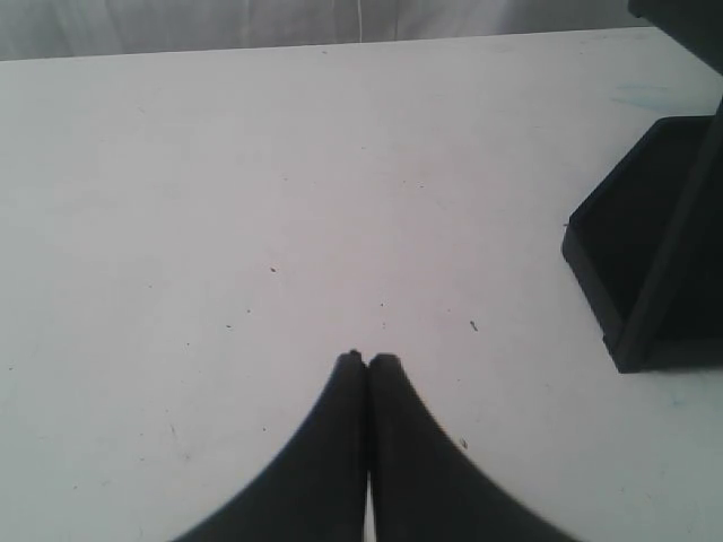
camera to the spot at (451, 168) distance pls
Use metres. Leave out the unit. 0.483
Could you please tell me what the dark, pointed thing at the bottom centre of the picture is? The gripper's fingers
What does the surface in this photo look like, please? It is a flat, whitish surface with a faint pink tint and a few small dark specks.
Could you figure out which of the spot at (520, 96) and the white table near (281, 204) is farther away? spot at (520, 96)
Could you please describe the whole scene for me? The view looks down on a pale, mostly bare surface scattered with small dark specks and marks. A black, angular object with a raised rim stands at the right side. Dark, pointed gripper fingers reach in from the bottom of the picture.
